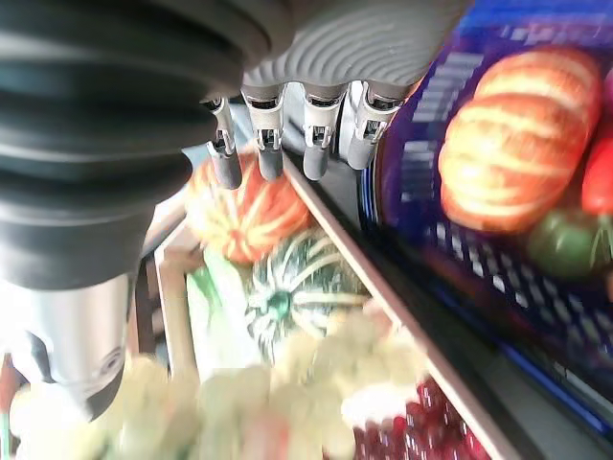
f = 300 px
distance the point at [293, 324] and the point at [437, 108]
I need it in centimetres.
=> Approx. 32.4 cm
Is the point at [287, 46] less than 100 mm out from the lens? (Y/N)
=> Y
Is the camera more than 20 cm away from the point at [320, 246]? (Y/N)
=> Y
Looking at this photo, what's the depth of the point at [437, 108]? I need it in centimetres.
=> Approx. 38.0 cm
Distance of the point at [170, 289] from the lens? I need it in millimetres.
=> Approx. 585 mm
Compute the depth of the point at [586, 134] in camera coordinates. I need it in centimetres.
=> Approx. 23.4 cm
